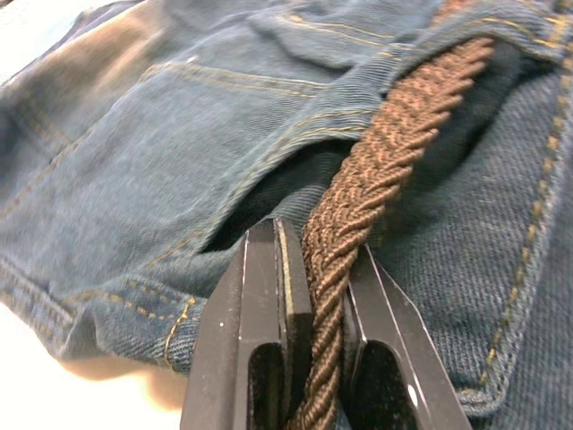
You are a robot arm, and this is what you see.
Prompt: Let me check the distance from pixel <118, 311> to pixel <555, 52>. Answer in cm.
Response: 13.8 cm

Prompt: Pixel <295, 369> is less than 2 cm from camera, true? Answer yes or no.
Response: no

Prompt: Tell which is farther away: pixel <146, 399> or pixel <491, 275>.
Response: pixel <146, 399>

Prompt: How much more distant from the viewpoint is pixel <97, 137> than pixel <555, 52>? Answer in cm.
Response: 8.1 cm

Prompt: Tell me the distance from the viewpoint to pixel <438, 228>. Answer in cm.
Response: 8.9 cm

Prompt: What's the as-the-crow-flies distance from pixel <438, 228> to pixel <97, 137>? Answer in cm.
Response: 15.9 cm

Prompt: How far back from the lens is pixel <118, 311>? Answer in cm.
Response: 10.1 cm

